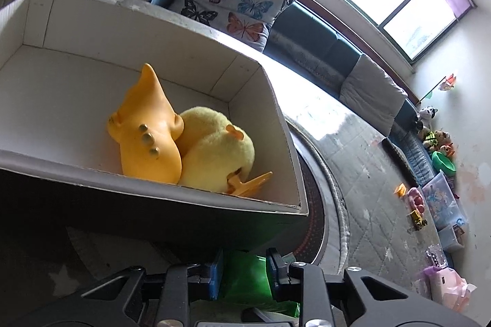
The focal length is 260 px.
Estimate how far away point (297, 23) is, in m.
1.44
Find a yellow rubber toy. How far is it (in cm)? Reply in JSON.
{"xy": [146, 127], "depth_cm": 14.5}
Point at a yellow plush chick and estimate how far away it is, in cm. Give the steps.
Position in the image: (224, 152)
Opposite edges: (188, 150), (252, 164)
Span in the image = √((252 − 188)² + (164 − 150)²) = 66 px
Actual span ≈ 4.8 cm
Depth = focal length × actual span / span in the image = 260 × 4.8 / 66 = 18.9 cm
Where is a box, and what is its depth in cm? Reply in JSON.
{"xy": [53, 63], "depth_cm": 17.7}
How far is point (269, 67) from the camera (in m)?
0.44
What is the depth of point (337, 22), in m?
1.71
